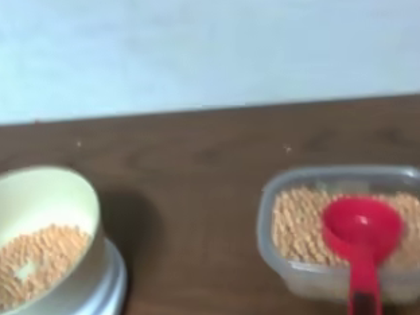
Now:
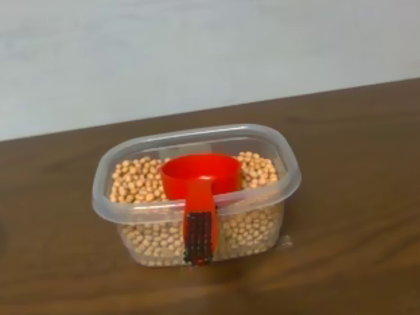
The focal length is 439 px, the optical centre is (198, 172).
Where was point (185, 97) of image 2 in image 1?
[334, 85]
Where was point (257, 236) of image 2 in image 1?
[408, 293]
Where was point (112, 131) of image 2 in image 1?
[257, 115]
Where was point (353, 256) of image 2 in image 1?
out of view
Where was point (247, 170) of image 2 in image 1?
[405, 219]
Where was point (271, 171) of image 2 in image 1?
out of view
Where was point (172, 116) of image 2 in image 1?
[319, 103]
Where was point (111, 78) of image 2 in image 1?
[262, 64]
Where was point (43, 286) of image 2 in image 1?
[206, 294]
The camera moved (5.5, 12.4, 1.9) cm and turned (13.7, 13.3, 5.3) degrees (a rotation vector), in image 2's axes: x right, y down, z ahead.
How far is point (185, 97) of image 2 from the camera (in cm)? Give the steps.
In image 1: (334, 85)
Lens distortion: small
With the camera's turn undone = (334, 85) rotated by (-13.7, -13.3, -5.3) degrees = (223, 186)
Parallax in y = 186 - 97 = 89 px
Pixels from centre = 186 - 172 = 14 px
Depth = (focal length * move down - pixels from centre * move ahead) / parallax = (439 * 12.4 - 14 * 1.9) / 89 = (5443.6 - 26.6) / 89 = 5417 / 89 = 60.9 cm
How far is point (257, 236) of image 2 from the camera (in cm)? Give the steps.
In image 1: (408, 293)
Lens distortion: small
With the camera's turn undone = (408, 293) rotated by (-13.7, -13.3, -5.3) degrees = (321, 384)
Parallax in y = 384 - 236 = 148 px
Pixels from centre = 384 - 172 = 212 px
Depth = (focal length * move down - pixels from centre * move ahead) / parallax = (439 * 12.4 - 212 * 1.9) / 148 = (5443.6 - 402.8) / 148 = 5040.8 / 148 = 34.1 cm
